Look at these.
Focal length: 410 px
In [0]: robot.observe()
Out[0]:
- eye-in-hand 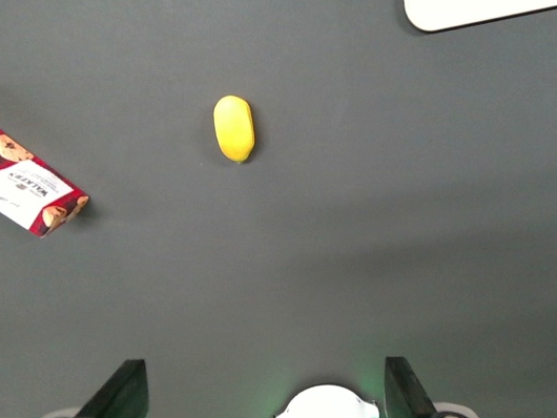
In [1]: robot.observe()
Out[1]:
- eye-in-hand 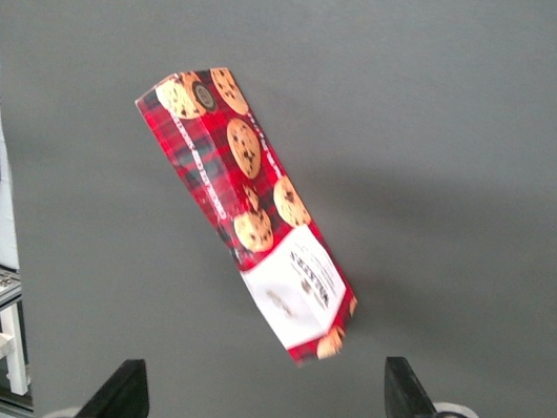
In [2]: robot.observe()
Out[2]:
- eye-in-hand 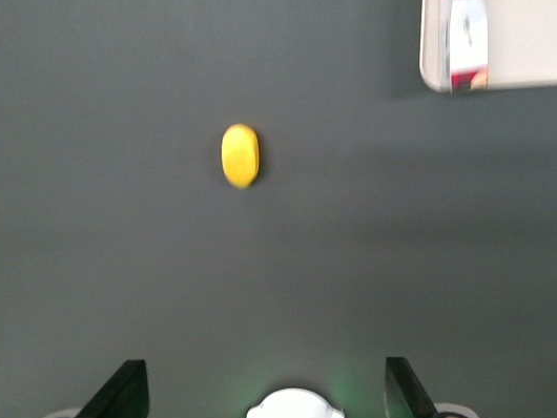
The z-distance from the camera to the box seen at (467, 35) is 0.504 m.
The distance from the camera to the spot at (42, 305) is 0.732 m.
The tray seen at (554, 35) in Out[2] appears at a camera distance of 0.493 m.
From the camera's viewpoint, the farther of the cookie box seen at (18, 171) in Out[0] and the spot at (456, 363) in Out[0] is the spot at (456, 363) in Out[0].
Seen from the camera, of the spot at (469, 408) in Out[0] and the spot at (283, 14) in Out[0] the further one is the spot at (469, 408) in Out[0].
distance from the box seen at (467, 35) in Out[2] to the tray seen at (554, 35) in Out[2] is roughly 0.103 m
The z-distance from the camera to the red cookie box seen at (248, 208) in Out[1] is 0.306 m.
